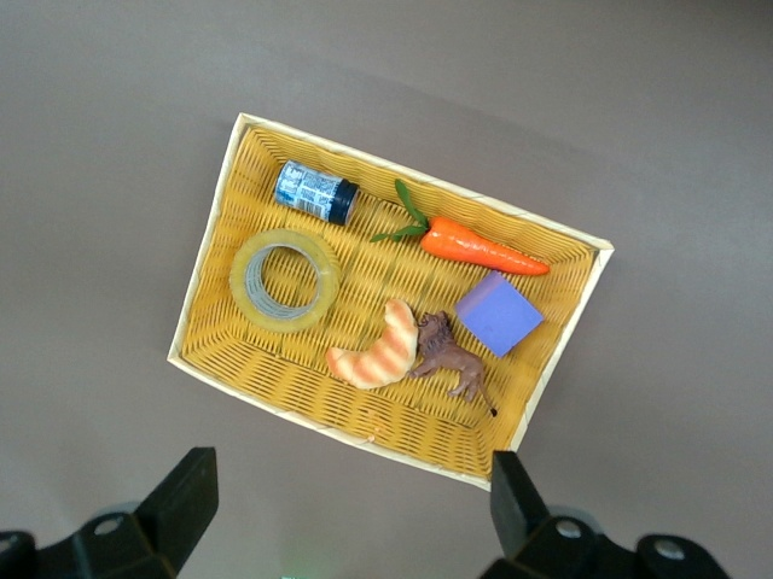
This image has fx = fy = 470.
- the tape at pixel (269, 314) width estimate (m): 0.115
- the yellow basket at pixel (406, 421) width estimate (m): 0.380
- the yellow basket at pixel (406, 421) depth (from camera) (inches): 21.2
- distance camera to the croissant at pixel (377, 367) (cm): 51.4
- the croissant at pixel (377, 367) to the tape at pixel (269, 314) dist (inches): 5.1
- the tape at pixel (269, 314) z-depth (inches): 19.8
